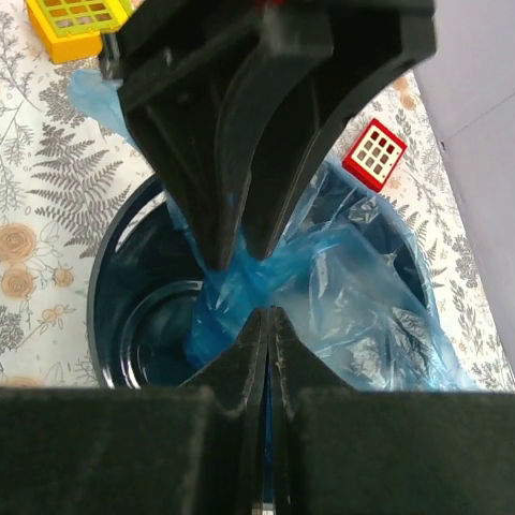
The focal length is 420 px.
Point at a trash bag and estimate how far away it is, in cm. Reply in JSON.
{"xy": [344, 270], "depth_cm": 24.2}
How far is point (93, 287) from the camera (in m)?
0.19
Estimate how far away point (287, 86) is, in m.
0.12
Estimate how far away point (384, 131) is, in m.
0.58
